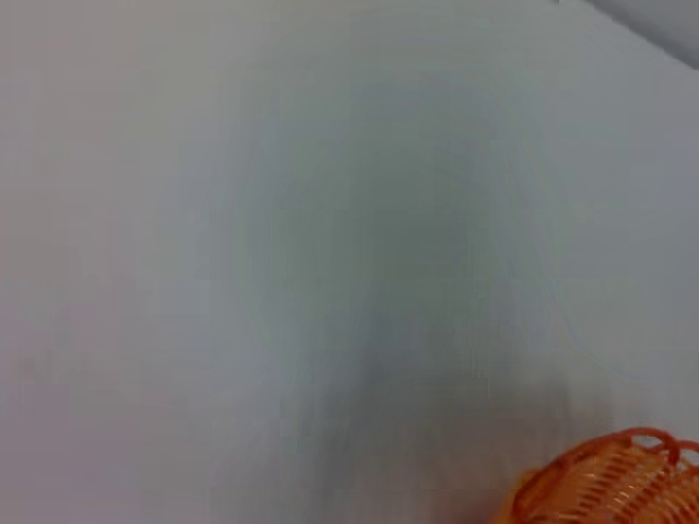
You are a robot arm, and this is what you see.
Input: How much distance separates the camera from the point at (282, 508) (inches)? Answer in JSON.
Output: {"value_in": 7.8}
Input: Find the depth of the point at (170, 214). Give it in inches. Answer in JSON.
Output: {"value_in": 7.8}
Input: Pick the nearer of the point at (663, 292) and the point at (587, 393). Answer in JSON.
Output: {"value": "point at (587, 393)"}
